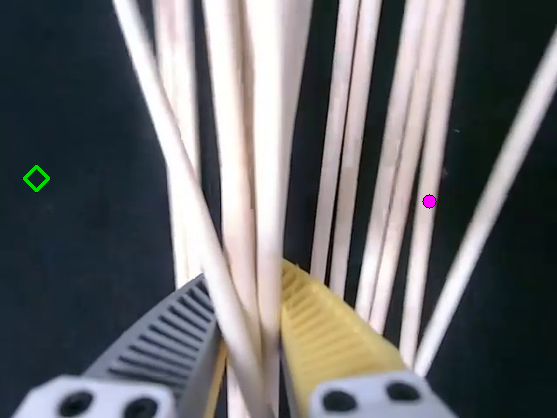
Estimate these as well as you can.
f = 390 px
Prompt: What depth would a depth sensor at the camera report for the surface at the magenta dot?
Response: 13.3 centimeters or so.

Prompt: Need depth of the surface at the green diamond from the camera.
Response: It's about 14.8 centimeters away.

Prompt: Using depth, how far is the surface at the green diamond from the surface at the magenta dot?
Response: Estimated: 14.1 centimeters.

